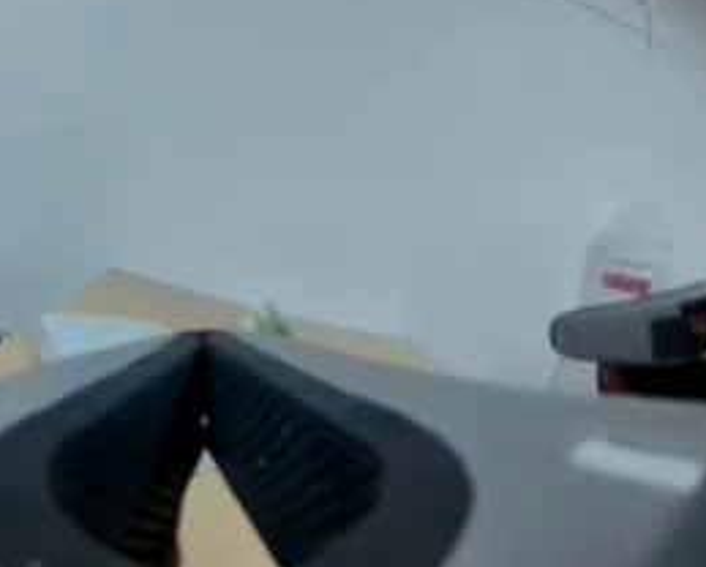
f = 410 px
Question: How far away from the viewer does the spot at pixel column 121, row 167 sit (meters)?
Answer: 1.080 m

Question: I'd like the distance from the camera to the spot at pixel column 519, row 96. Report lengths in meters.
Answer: 1.468 m

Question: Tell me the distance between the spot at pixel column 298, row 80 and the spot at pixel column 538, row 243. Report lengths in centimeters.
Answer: 104.5 cm

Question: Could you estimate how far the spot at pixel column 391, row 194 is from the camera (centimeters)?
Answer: 137.1 cm

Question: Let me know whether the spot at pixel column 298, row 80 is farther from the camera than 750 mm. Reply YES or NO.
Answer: YES

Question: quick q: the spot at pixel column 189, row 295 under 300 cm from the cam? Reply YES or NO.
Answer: YES

